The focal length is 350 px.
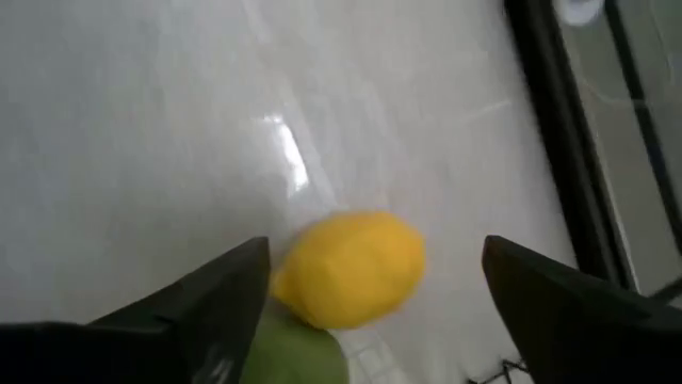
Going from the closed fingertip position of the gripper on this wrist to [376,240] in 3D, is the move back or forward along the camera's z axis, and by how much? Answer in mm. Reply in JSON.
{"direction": "forward", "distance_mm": 36}

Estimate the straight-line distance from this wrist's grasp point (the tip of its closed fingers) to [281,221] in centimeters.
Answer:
7.7

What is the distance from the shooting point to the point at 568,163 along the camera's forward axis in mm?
208

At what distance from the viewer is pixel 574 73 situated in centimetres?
19.8

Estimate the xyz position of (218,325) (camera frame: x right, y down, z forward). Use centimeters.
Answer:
(-2.7, 2.8, 7.4)

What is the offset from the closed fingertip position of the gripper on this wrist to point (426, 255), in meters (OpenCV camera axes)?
(0.035, 0.015, 0.082)

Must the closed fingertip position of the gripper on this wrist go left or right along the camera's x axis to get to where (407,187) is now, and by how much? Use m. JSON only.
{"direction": "right", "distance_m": 0.024}

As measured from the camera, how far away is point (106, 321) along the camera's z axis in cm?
6.0

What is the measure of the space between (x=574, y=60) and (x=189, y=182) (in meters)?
0.222

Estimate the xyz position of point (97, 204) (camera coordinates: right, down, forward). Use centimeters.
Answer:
(-11.2, 0.5, 15.4)

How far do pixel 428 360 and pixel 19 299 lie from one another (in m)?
0.196

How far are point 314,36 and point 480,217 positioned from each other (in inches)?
5.33

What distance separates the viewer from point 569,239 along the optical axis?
0.214 meters

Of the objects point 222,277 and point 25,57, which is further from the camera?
point 25,57

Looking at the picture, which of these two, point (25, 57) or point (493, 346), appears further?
point (493, 346)

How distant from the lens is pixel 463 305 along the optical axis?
7.69 inches

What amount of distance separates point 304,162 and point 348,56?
0.062 metres

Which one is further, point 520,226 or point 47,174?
point 520,226

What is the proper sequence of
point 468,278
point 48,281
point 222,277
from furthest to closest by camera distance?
point 468,278 > point 48,281 > point 222,277

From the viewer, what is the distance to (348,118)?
183 mm

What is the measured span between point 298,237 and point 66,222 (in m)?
0.103

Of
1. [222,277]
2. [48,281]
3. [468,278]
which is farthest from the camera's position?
[468,278]

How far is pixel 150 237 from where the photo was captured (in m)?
0.159

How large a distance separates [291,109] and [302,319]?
0.102 m

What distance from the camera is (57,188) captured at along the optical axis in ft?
0.495

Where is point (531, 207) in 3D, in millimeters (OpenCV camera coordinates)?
(113, 8, 208)

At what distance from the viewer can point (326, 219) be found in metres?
0.178
